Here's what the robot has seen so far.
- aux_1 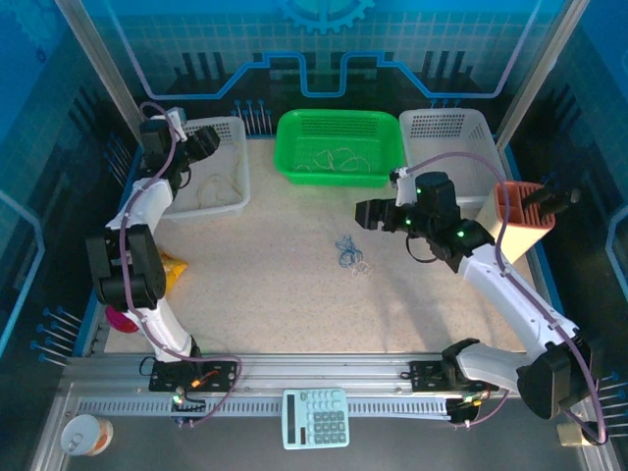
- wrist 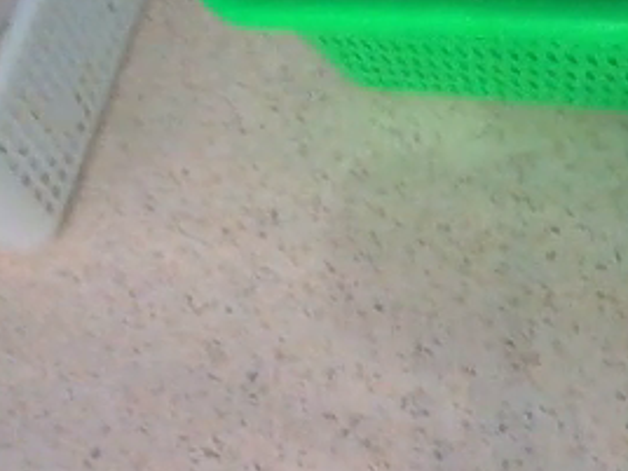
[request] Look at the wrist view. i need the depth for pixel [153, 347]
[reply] 43.4cm
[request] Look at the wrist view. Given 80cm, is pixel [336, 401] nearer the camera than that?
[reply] yes
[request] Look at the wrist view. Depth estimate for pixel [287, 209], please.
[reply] 44.4cm
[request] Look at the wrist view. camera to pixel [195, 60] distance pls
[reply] 53.0cm
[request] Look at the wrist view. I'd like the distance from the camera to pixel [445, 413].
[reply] 35.7cm
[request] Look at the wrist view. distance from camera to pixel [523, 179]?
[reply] 39.9cm
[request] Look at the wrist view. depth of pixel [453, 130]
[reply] 42.7cm
